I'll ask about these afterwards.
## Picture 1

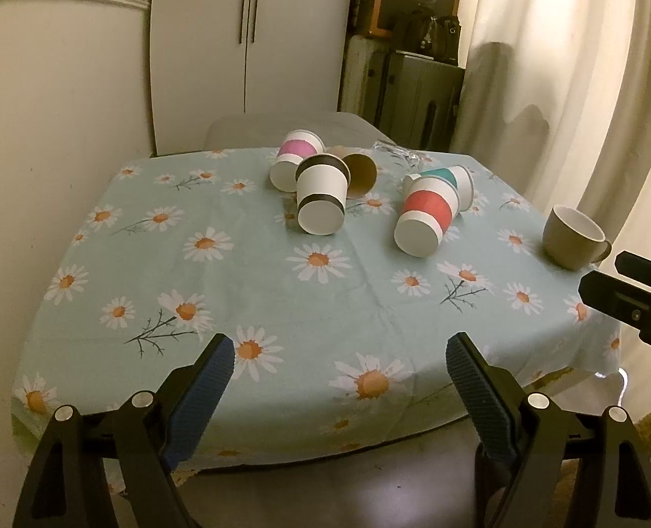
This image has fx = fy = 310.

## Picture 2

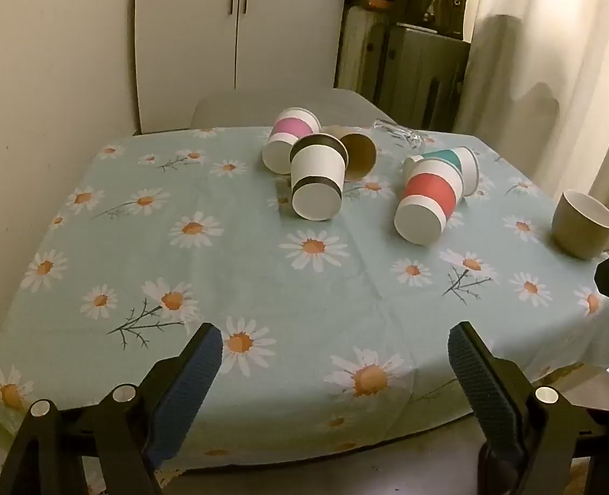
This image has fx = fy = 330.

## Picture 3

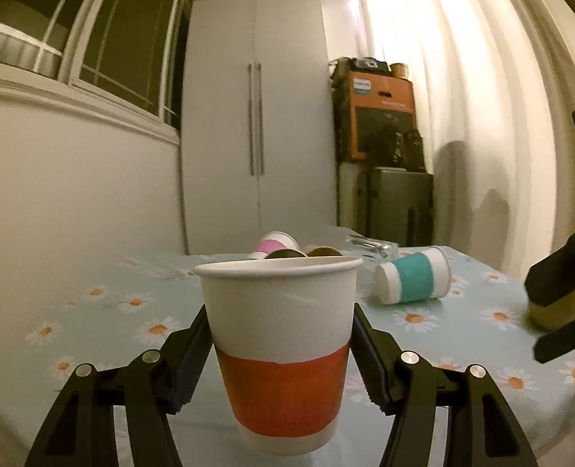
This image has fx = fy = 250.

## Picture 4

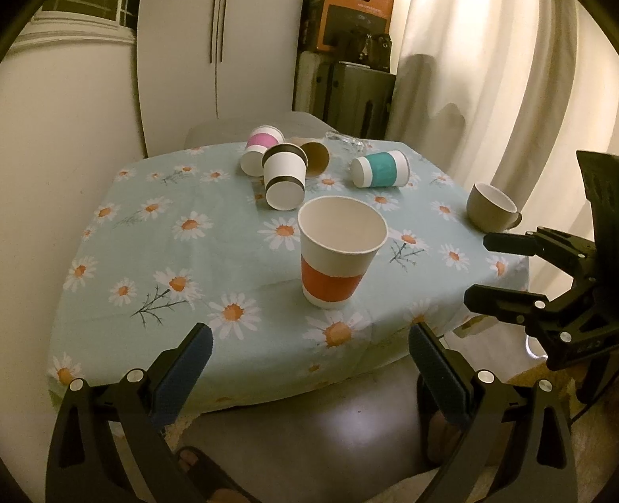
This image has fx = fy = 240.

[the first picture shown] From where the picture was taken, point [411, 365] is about 24 cm away.
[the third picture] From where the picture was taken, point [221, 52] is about 134 cm away.
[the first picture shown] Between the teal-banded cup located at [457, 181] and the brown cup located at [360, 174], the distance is 14 cm.
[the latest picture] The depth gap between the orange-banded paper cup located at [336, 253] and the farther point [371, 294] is 8 cm.
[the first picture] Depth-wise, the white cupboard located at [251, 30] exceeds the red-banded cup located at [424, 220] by 83 cm.
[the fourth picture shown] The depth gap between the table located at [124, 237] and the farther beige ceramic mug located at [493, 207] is 5 cm.
